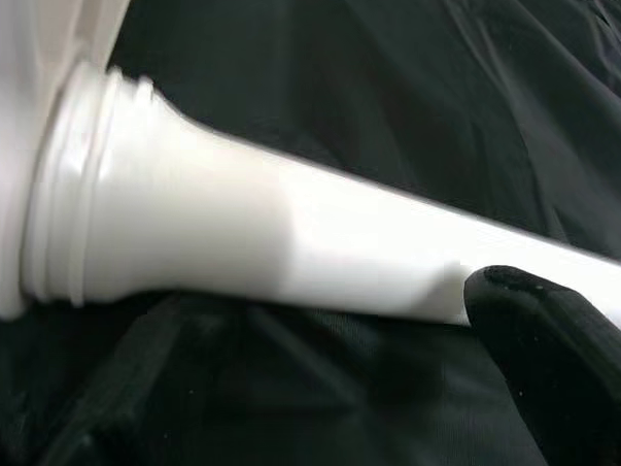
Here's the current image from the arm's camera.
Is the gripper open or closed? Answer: It looks open.
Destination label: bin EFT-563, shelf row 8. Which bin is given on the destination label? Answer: Bin EFT-563
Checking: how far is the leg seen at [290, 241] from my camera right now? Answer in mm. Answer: 91 mm
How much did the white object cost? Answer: I can't tell its price from the photo.
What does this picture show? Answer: A smooth white tapering piece that looks like a furniture leg, joined to another white part at the left, in front of black, wrinkled material, with dark gripper fingers at the bottom.
